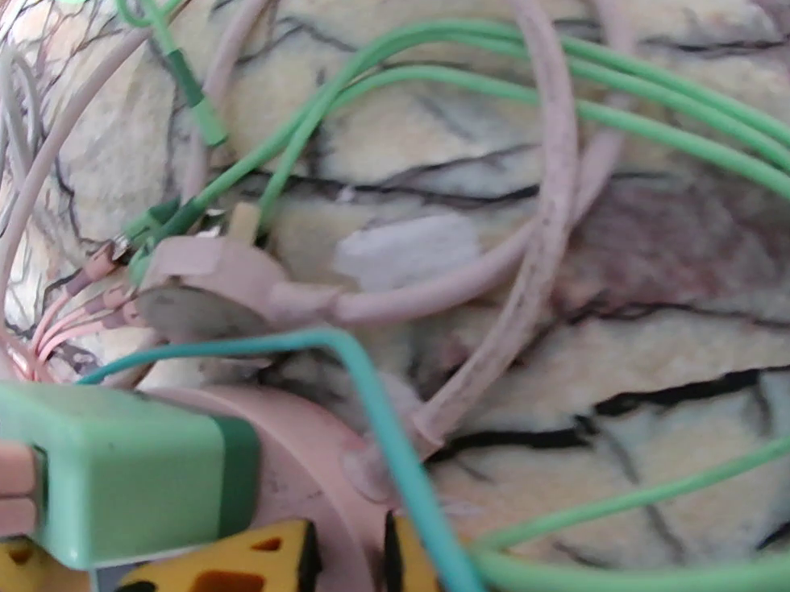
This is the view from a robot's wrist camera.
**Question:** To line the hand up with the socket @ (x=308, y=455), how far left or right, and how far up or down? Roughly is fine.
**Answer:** Left by 11 millimetres / up by 1 millimetre

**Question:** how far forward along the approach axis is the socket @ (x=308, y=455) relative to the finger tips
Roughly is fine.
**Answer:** 9 millimetres

